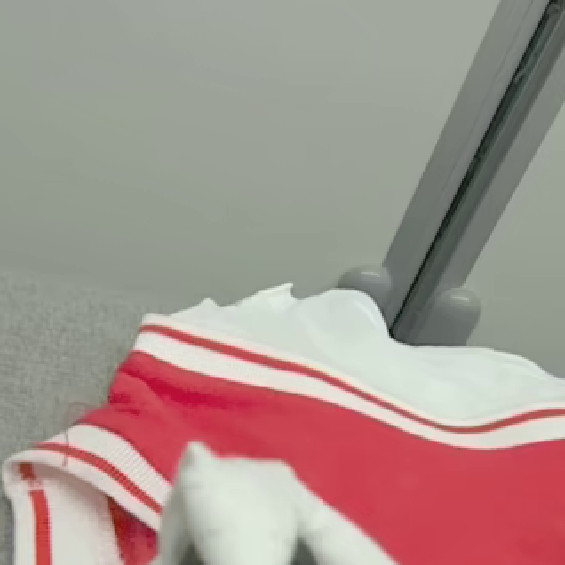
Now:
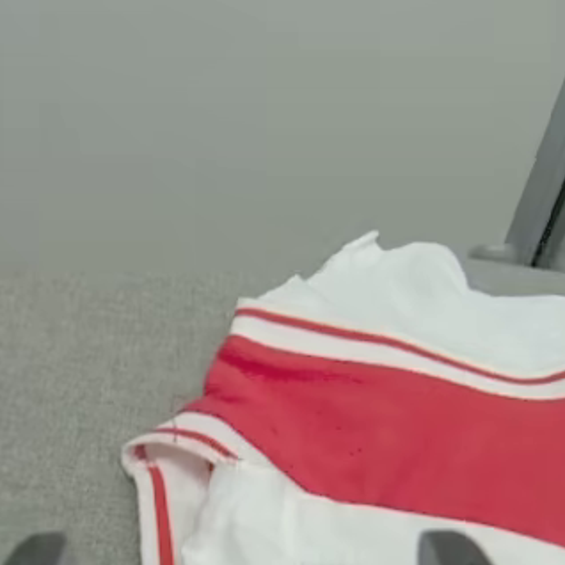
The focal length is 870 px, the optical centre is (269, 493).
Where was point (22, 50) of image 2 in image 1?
out of view
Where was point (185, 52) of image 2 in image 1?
out of view
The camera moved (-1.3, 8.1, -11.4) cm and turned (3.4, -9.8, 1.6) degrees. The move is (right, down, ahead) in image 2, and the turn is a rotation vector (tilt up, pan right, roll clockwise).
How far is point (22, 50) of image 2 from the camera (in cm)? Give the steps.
Match in image 1: out of view, so can't triangulate
Depth ≈ 65.0 cm
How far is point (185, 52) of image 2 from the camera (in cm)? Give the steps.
Match in image 1: out of view, so can't triangulate
Depth ≈ 64.8 cm
